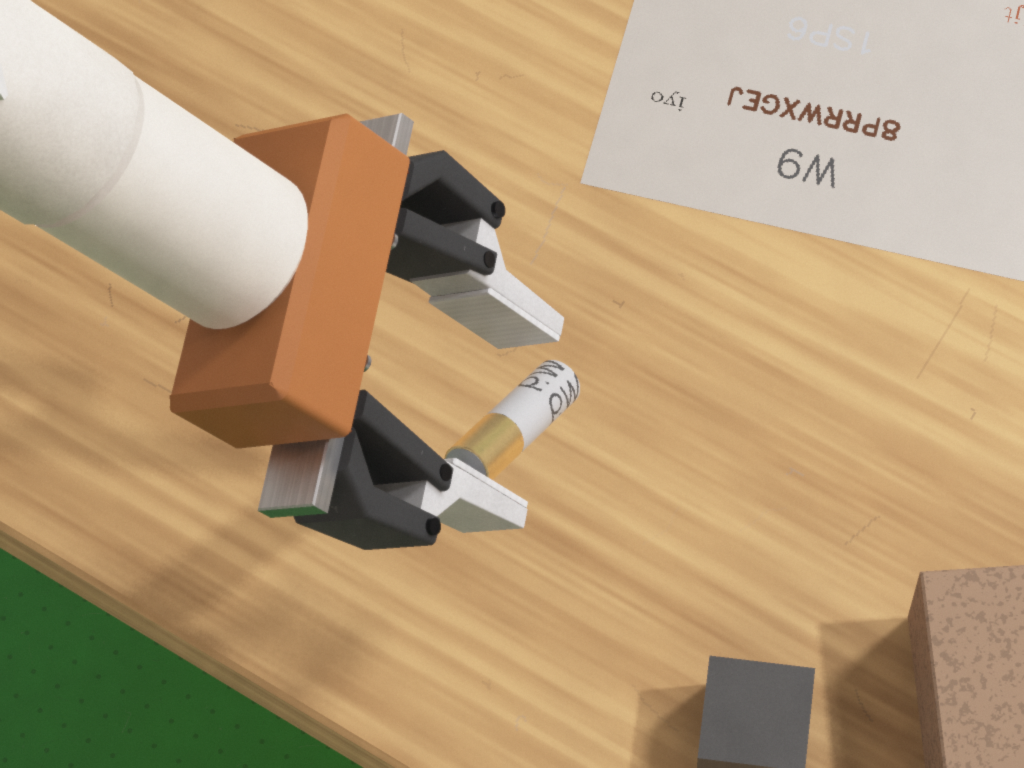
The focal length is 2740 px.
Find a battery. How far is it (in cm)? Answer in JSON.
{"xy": [517, 419], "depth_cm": 74.9}
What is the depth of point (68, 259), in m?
0.896
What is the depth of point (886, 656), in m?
0.830
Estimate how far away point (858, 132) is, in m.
0.902
